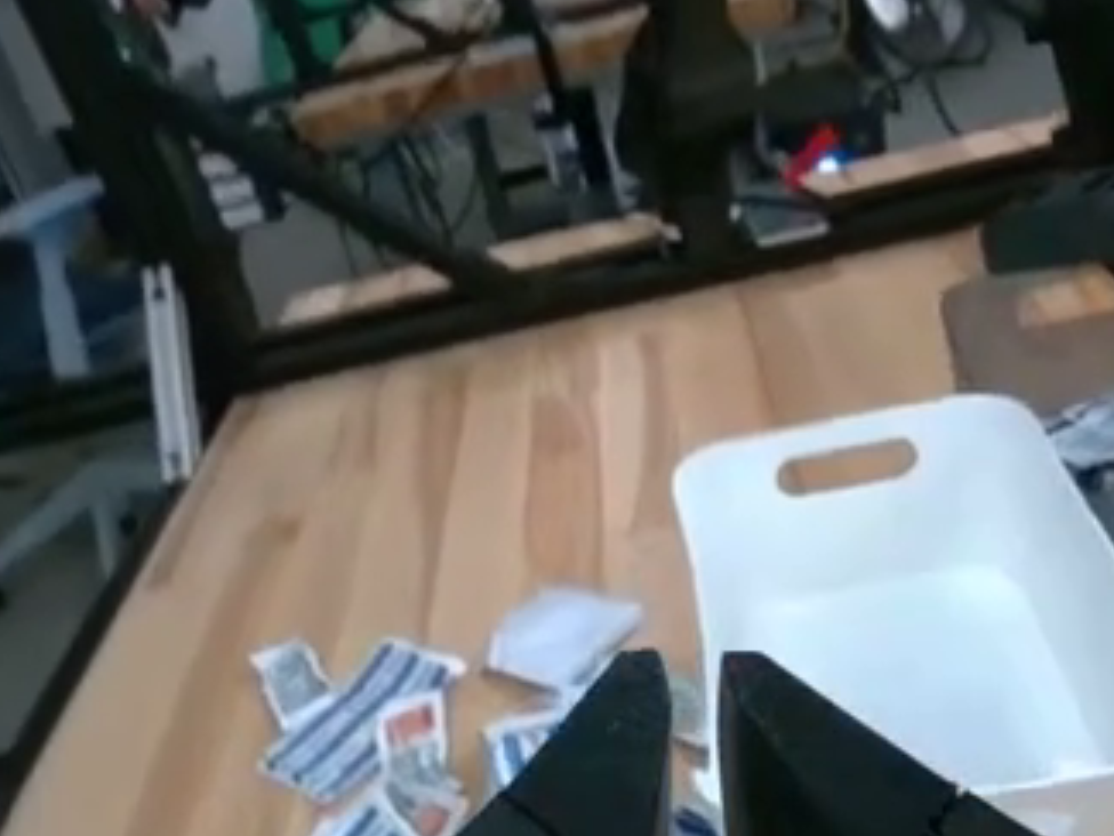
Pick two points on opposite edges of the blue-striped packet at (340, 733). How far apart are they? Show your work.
Actual size ≈ 8.4 cm
Edges: (287, 783), (428, 652)
Size in the image = √((428 − 287)² + (783 − 652)²) = 192 px
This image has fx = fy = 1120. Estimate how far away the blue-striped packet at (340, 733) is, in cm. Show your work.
Distance from the camera = focal length × actual size ÷ size in the image = 1120 × 8.4 ÷ 192 = 49.0 cm
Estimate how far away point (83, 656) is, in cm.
58.9
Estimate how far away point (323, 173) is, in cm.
77.3
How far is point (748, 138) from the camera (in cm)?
74.1
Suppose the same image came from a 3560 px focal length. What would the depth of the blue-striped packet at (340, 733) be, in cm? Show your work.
Distance from the camera = focal length × actual size ÷ size in the image = 3560 × 8.4 ÷ 192 = 155.8 cm
